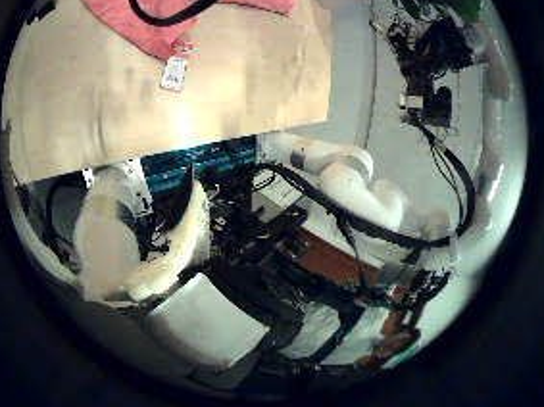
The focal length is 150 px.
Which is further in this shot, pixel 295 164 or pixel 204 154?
pixel 295 164

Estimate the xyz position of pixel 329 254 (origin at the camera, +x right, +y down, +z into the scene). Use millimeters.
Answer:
(563, 551, 1499)

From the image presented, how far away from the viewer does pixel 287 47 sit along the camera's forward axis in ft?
0.793

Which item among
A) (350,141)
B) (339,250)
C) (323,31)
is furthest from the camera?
(339,250)

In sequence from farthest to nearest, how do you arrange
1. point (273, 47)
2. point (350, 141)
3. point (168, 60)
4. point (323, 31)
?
point (350, 141)
point (323, 31)
point (273, 47)
point (168, 60)

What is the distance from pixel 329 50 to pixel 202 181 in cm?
73.8

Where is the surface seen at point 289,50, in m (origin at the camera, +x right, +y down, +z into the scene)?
(0.061, -0.419, 0.254)

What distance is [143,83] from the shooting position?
12.1cm

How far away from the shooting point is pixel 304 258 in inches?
60.33

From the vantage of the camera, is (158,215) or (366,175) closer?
(366,175)

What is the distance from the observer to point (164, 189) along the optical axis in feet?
1.011

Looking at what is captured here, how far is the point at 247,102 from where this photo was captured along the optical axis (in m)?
0.277

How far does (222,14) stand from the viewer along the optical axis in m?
0.100

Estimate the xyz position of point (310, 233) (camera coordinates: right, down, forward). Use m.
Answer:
(0.411, 0.342, 1.669)

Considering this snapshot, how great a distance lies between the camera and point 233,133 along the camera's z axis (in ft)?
0.995

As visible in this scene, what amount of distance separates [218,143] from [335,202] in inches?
12.02

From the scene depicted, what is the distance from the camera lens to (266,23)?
161 millimetres

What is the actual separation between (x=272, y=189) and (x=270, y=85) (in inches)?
43.91

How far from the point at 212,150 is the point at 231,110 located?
122 millimetres

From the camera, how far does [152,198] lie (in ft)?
0.984

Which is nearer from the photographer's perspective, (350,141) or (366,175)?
(366,175)

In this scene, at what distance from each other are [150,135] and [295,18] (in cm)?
52.3

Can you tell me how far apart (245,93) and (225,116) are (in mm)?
74
